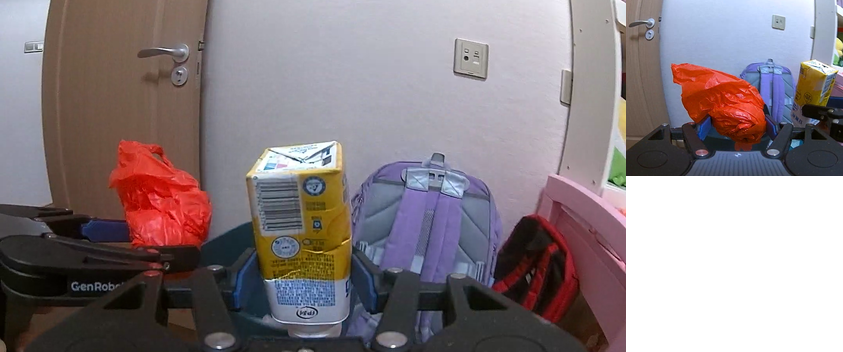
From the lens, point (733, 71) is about 70.6 centimetres away.
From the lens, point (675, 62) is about 65.0 centimetres away.
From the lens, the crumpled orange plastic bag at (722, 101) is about 13.7 centimetres away.
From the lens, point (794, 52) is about 68.1 centimetres away.
